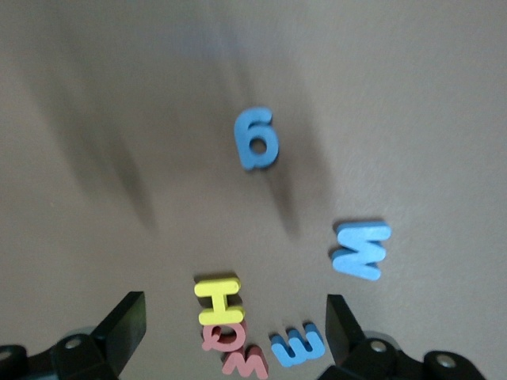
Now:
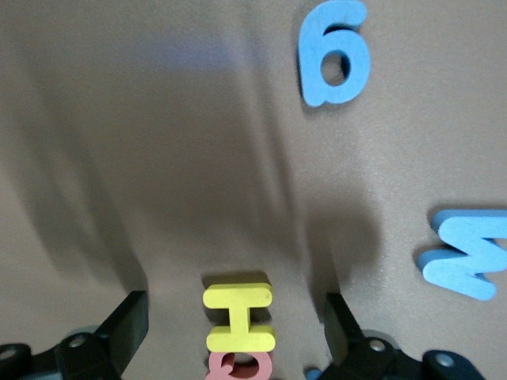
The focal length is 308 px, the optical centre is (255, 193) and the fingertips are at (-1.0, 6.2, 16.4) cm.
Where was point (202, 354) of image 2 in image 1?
[197, 327]
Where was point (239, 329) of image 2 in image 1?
[219, 309]
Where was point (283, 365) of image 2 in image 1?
[254, 334]
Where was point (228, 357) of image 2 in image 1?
[216, 329]
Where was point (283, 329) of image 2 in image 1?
[250, 308]
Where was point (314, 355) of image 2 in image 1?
[274, 324]
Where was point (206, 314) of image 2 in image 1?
[197, 299]
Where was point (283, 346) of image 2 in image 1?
[252, 319]
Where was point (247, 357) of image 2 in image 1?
[229, 329]
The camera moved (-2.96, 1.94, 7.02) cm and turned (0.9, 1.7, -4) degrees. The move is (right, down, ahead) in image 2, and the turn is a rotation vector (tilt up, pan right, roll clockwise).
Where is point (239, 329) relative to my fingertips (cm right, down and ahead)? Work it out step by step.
Match in image 1: (219, 309)
Lens distortion: small
Without the rotation = (219, 309) rotated by (-0.9, -1.7, 4) degrees = (201, 312)
Shift in x = 201 - 239 = -38 px
Pixels from centre = 201 - 255 = -54 px
Depth = (focal length * move right - pixels from centre * move ahead) / shift = (308 * (-2.96) - (-54) * 7.02) / (-38) = (-911.68 - (-379.08)) / (-38) = -532.6 / (-38) = 14.0 cm
Right of the camera = (x - centre x) * depth / focal length = (239 - 255) * 14.0 / 308 = -0.7 cm
Down from the camera = (y - centre y) * depth / focal length = (329 - 193) * 14.0 / 308 = 6.2 cm
Offset = (right, down, depth) - fingertips = (-0.7, 6.2, 14.0) - (-1.0, 6.2, 16.4) = (0.3, 0.0, -2.4) cm
Would the fingertips close on that exact spot? yes
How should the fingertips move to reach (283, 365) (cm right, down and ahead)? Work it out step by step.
Match in image 1: (254, 334)
Lens distortion: small
Without the rotation = (254, 334) rotated by (-0.9, -1.7, 4) degrees = (235, 339)
Shift in x = 235 - 283 = -48 px
Pixels from centre = 235 - 255 = -20 px
Depth = (focal length * move right - pixels from centre * move ahead) / shift = (308 * (-2.96) - (-20) * 7.02) / (-48) = (-911.68 - (-140.4)) / (-48) = -771.28 / (-48) = 16.1 cm
Right of the camera = (x - centre x) * depth / focal length = (283 - 255) * 16.1 / 308 = 1.5 cm
Down from the camera = (y - centre y) * depth / focal length = (365 - 193) * 16.1 / 308 = 9.0 cm
Offset = (right, down, depth) - fingertips = (1.5, 9.0, 16.1) - (-1.0, 6.2, 16.4) = (2.5, 2.8, -0.3) cm
Would the fingertips close on that exact spot? no
